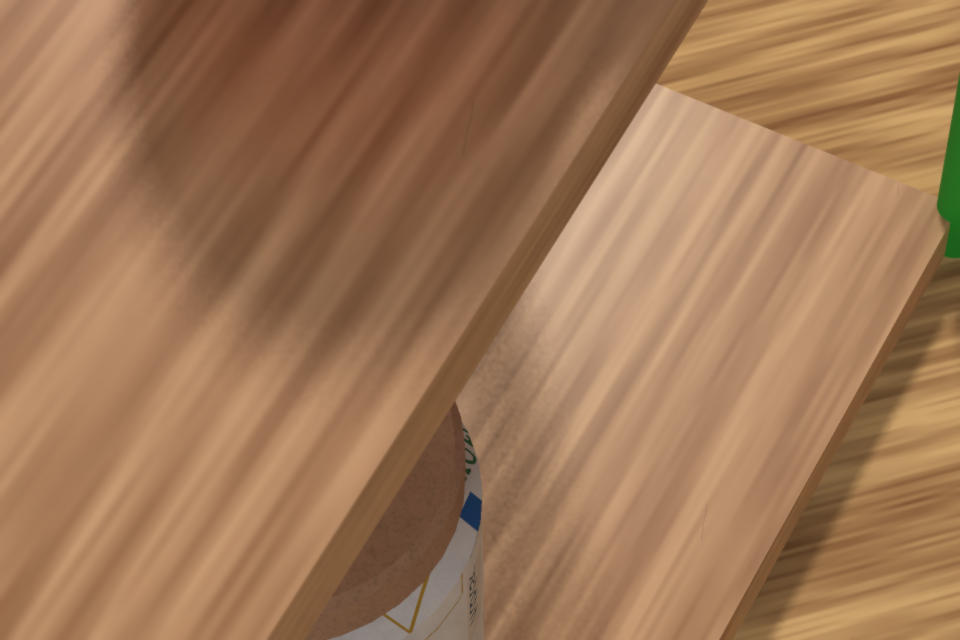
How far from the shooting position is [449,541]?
70.8cm

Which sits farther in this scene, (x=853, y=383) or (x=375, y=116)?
(x=853, y=383)

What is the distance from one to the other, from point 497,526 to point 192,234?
330 mm

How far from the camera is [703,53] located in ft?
3.19

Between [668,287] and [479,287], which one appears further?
[668,287]

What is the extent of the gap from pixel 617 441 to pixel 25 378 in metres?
0.36

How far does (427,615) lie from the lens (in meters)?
0.71

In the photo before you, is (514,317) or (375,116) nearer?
(375,116)

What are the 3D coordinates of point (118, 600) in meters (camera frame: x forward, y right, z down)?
(0.508, -0.053, 0.041)

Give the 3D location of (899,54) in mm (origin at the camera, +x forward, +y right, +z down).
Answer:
(970, 118, -75)

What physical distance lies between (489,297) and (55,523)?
7.8 cm

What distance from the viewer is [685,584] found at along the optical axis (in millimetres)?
856

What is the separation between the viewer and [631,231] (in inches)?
36.11

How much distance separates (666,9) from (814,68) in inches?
15.83

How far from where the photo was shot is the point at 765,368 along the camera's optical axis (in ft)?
2.93

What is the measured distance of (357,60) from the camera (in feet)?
1.85

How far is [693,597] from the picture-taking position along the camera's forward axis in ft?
2.80

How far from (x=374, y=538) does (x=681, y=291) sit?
230 mm

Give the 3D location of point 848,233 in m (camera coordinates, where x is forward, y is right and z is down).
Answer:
(0.916, 0.098, -0.023)

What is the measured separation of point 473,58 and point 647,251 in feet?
1.15

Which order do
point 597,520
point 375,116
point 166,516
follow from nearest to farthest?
point 166,516, point 375,116, point 597,520

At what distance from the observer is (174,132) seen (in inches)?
21.94

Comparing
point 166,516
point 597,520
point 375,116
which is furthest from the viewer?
point 597,520
